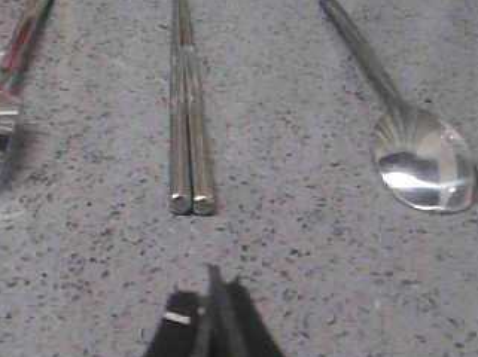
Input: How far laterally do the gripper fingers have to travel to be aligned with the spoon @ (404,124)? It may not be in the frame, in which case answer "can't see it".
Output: 77 millimeters to the right.
